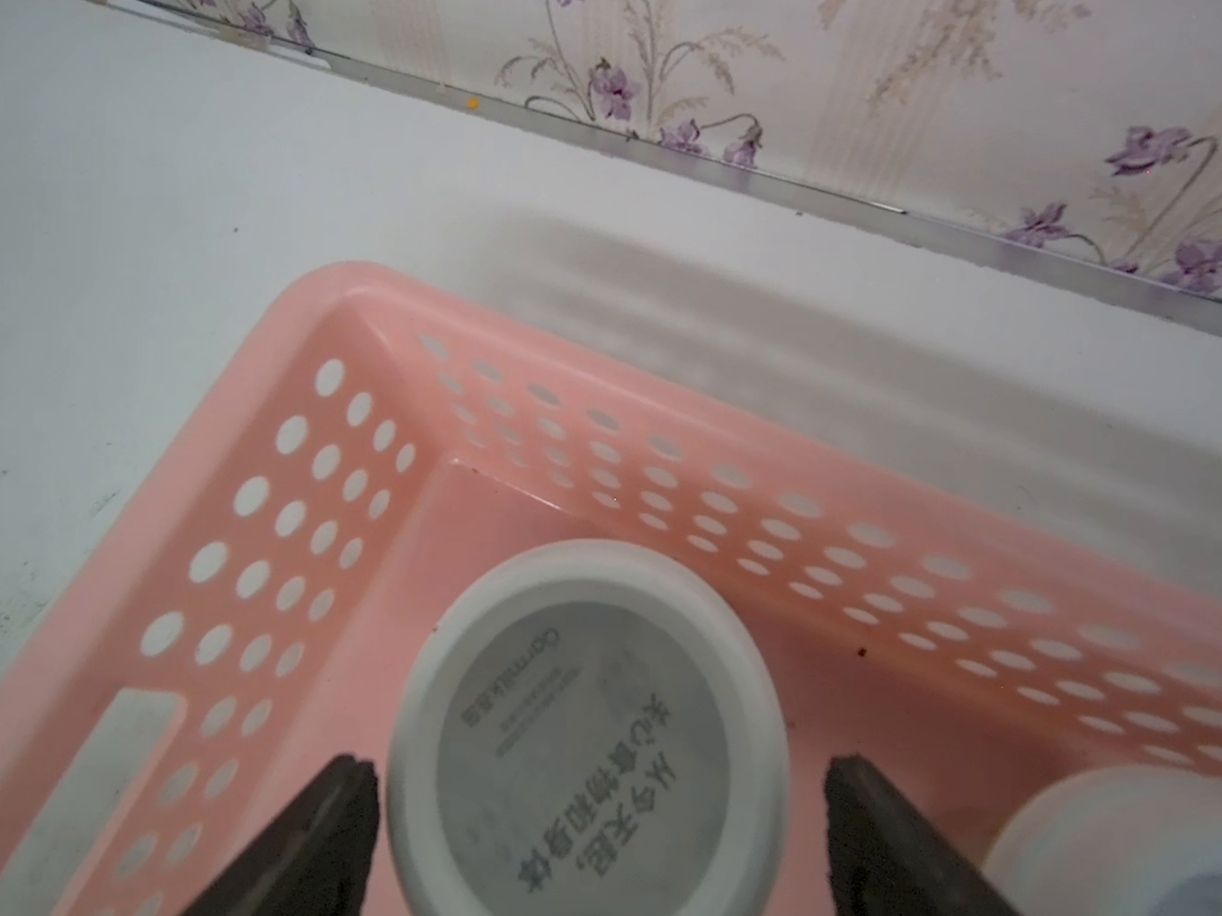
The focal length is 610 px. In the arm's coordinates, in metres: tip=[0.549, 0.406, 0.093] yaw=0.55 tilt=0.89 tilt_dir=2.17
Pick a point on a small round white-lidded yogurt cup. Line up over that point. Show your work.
Small round white-lidded yogurt cup: pixel (565, 906)
Spot straight below the gripper: (603, 765)
Error right in the picture ≈ -0.004 m
Error up in the picture ≈ -0.015 m
Picture right, in the arm's axes = (cos(yaw), sin(yaw)) = (cos(0.55), sin(0.55)) = (0.853, 0.523)
Picture up, in the arm's axes = (-sin(yaw), cos(yaw)) = (-0.523, 0.853)
Move = error right * picture right + error up * picture up = -0.004 * (0.853, 0.523) + (-0.015) * (-0.523, 0.853) = (0.004, -0.015) m
Target = tip + move = (0.549, 0.406) + (0.004, -0.015) = (0.553, 0.391) m
Length of the move = sqrt(0.004^2 + (-0.015)^2) = 0.016 m
Lined up before the move (within 0.02 m)? 0.016 < 0.02, so yes
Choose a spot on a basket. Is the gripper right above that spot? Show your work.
Basket: pixel (403, 438)
Spot straight below the gripper: (603, 765)
Error right in the picture ≈ -0.060 m
Error up in the picture ≈ 0.085 m
Picture right, in the arm's axes = (cos(yaw), sin(yaw)) = (cos(0.55), sin(0.55)) = (0.853, 0.523)
Picture up, in the arm's axes = (-sin(yaw), cos(yaw)) = (-0.523, 0.853)
Move = error right * picture right + error up * picture up = -0.060 * (0.853, 0.523) + 0.085 * (-0.523, 0.853) = (-0.096, 0.041) m
Target = tip + move = (0.549, 0.406) + (-0.096, 0.041) = (0.453, 0.447) m
Length of the move = sqrt((-0.096)^2 + 0.041^2) = 0.104 m
Lined up (within 0.02 m)? 0.104 >= 0.02, so no
